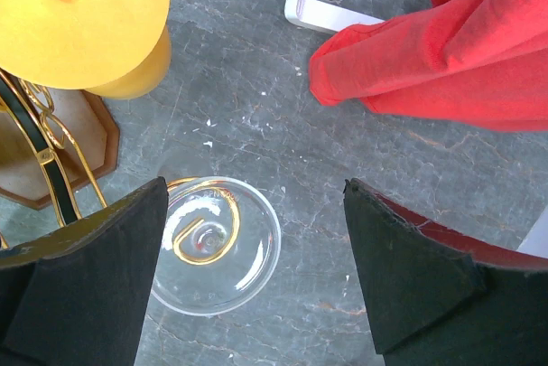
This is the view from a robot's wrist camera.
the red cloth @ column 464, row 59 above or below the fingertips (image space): above
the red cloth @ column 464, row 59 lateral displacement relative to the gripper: right by 12 centimeters
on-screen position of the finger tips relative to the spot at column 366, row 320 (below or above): above
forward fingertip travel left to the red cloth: 8 centimeters
